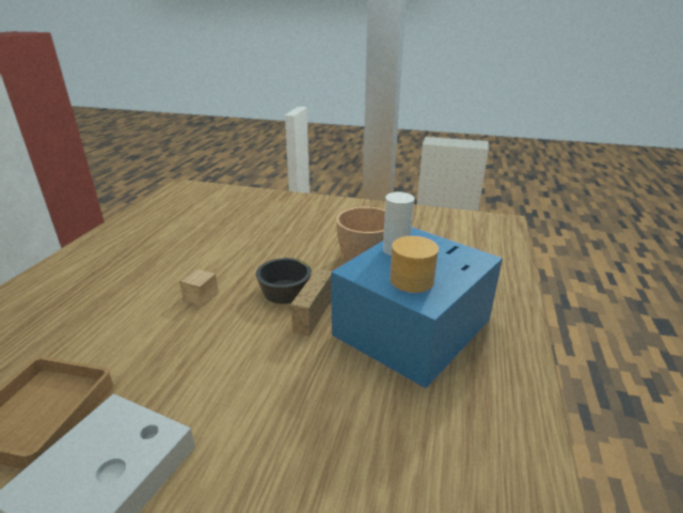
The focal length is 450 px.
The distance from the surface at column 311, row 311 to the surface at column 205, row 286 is 122 mm.
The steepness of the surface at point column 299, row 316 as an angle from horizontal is 90°.
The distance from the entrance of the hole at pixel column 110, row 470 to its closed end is 5 mm.
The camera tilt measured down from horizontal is 30°.
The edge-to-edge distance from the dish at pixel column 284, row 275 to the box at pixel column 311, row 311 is 7 mm.
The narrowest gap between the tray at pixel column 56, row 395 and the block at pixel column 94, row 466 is 10 mm.
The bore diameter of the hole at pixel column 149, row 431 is 12 mm.
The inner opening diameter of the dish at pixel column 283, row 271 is 50 mm.
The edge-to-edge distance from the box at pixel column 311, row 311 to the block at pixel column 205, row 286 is 102 mm.
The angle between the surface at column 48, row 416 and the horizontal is 0°.
